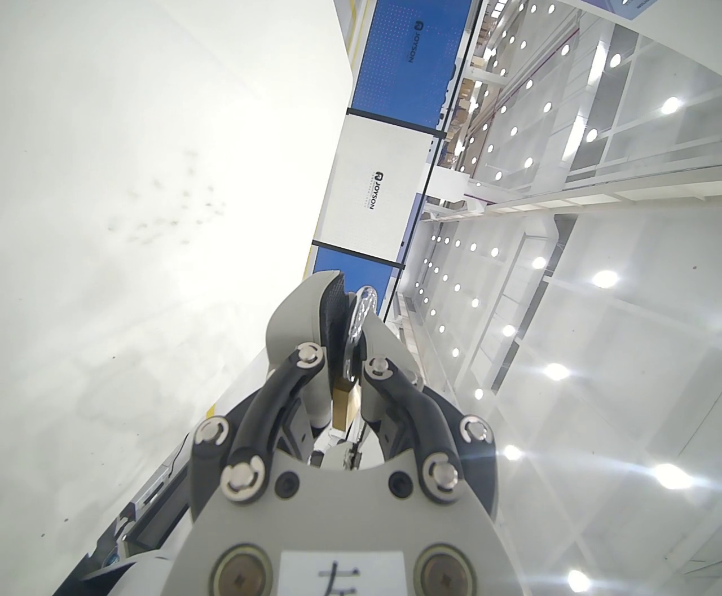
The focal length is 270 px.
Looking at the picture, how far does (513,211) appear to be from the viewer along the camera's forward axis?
784.0 cm

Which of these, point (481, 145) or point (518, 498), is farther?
point (481, 145)

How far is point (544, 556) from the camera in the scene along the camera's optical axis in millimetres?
5034

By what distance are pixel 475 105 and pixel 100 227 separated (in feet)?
33.582

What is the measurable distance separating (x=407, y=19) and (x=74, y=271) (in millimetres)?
3455

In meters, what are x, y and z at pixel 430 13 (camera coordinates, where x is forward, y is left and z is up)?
(2.291, -0.723, 2.621)

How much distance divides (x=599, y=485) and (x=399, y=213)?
6220 mm

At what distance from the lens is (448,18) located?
2281mm

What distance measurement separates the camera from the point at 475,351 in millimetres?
7953

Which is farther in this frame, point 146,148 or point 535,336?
point 535,336

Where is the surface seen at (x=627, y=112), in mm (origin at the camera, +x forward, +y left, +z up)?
(5123, -5923, 3998)

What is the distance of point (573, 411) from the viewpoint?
210.94 inches

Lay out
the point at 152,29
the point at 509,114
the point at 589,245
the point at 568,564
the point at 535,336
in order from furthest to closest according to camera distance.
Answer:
the point at 509,114
the point at 535,336
the point at 589,245
the point at 568,564
the point at 152,29

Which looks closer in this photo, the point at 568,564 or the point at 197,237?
the point at 197,237

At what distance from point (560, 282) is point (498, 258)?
73.48 inches

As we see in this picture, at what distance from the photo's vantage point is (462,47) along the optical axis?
7.717 feet

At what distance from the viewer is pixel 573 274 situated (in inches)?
242.94

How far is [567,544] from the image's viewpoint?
15.505ft

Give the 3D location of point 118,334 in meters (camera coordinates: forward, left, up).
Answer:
(0.190, 0.171, -0.027)

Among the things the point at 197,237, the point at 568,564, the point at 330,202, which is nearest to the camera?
the point at 197,237

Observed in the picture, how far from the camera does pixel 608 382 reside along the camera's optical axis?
4901 mm

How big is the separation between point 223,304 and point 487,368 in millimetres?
8443

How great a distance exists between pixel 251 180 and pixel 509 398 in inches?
328.58
